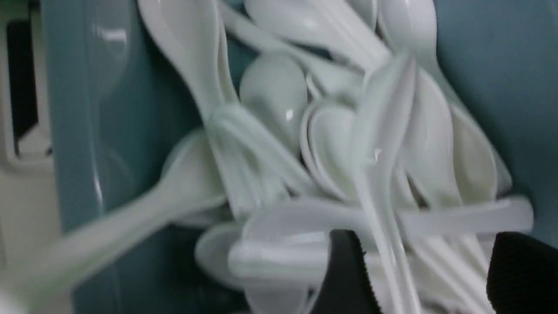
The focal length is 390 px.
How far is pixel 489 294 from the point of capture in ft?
0.40

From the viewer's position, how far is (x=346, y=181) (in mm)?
176

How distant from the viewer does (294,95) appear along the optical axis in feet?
0.64

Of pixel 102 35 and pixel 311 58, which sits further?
pixel 311 58

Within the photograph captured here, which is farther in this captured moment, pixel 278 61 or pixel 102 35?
pixel 278 61

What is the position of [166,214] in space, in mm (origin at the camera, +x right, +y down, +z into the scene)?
(-44, 20, 153)

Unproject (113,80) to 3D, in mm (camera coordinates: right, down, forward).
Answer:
(-64, -31, 152)

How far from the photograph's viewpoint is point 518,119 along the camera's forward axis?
0.20m

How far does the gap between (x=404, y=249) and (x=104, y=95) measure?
0.449 feet

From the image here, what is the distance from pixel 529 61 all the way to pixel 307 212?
0.428 ft

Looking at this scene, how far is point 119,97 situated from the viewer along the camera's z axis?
6.10 inches

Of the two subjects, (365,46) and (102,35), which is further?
(365,46)

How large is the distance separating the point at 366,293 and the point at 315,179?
8.8 centimetres

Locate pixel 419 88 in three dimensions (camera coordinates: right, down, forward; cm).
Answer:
(6.3, -3.3, 17.9)

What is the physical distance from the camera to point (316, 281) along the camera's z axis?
0.17m

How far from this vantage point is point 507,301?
0.363ft

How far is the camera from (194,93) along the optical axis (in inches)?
7.19

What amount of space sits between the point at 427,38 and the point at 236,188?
0.14m

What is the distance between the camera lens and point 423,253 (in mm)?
171

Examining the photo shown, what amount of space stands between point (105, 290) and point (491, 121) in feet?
0.66

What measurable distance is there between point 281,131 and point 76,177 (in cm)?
9.0
